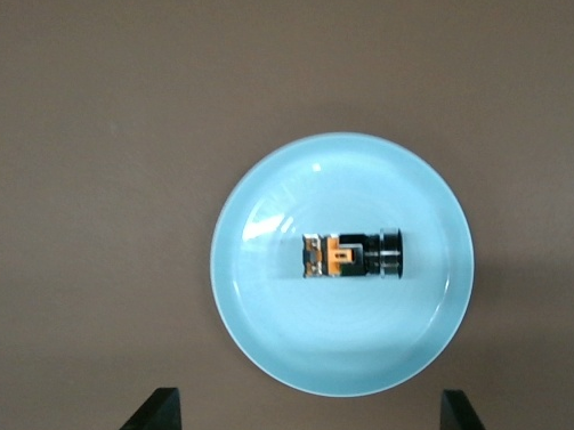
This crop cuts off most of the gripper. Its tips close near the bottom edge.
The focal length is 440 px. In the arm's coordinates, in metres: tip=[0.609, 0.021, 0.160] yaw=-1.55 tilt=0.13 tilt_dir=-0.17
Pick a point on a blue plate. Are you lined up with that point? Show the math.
Blue plate: at (355, 335)
Going straight down, the gripper lands at: (319, 339)
Error right in the image ≈ 0.027 m
Error up in the image ≈ 0.002 m
Image right, in the arm's axes = (cos(yaw), sin(yaw)) = (cos(-1.55), sin(-1.55)) = (0.021, -1.000)
Image up, in the arm's axes = (-sin(yaw), cos(yaw)) = (1.000, 0.021)
Move = error right * image right + error up * image up = 0.027 * (0.021, -1.000) + 0.002 * (1.000, 0.021) = (0.003, -0.027) m
New position = tip + move = (0.609, 0.021) + (0.003, -0.027) = (0.612, -0.006) m
Length of the move = sqrt(0.003^2 + (-0.027)^2) = 0.027 m
Lined up (within 0.02 m)? 0.027 >= 0.02, so no
